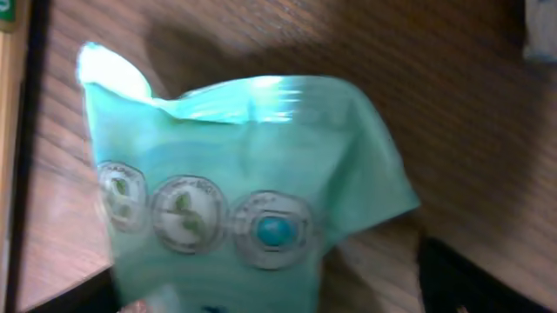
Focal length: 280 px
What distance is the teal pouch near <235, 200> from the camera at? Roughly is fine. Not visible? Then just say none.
6 cm
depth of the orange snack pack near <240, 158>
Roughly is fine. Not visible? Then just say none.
none
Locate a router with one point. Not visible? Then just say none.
none
